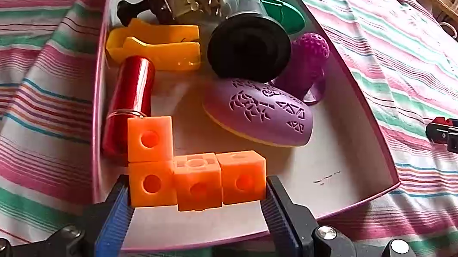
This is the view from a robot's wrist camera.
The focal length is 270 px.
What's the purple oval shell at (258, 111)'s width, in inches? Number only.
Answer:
1.5
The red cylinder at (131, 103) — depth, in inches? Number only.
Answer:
5.8
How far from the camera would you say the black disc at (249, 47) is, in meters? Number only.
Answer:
0.175
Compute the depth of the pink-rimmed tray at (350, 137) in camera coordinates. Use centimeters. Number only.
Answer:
18.5
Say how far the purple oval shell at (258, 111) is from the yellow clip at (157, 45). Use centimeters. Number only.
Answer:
7.9
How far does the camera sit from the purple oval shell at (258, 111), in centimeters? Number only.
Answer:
15.3
